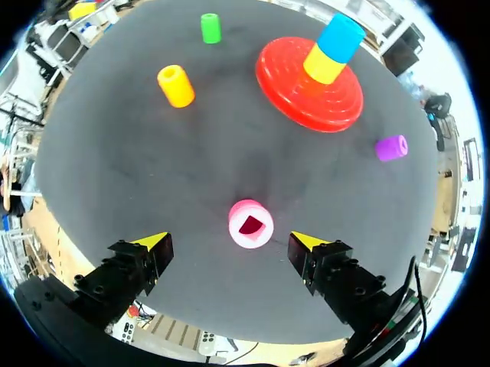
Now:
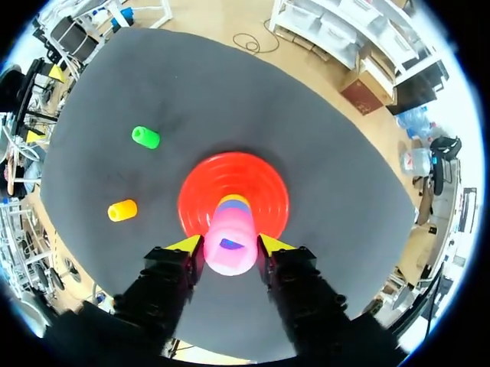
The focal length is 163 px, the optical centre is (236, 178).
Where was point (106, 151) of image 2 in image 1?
[144, 58]
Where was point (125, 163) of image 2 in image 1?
[175, 57]
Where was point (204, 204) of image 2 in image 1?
[291, 63]
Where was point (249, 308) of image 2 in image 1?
[360, 224]
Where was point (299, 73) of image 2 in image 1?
hidden
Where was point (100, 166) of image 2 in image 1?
[134, 73]
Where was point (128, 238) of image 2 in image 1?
[169, 140]
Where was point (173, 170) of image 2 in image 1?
[241, 52]
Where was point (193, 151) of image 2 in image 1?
[258, 41]
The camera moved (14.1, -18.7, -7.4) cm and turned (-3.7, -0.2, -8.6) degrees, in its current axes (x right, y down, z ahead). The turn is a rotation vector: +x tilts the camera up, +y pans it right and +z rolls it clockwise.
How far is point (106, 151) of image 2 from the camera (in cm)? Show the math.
Match in image 1: (144, 58)
Lens distortion: too large to triangulate
Depth ≈ 24.9 cm
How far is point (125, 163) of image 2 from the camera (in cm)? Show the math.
Match in image 1: (175, 57)
Lens distortion: too large to triangulate
Depth ≈ 25.1 cm
